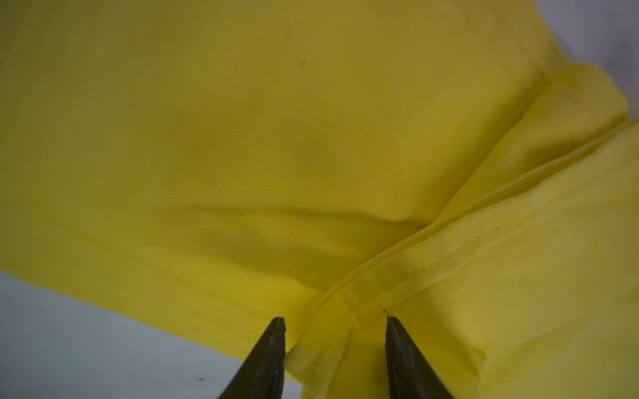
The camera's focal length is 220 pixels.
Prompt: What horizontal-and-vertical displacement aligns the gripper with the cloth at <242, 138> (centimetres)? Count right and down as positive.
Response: -3.3, -6.7

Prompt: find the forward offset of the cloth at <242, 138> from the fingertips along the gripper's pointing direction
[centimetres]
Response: 3.1

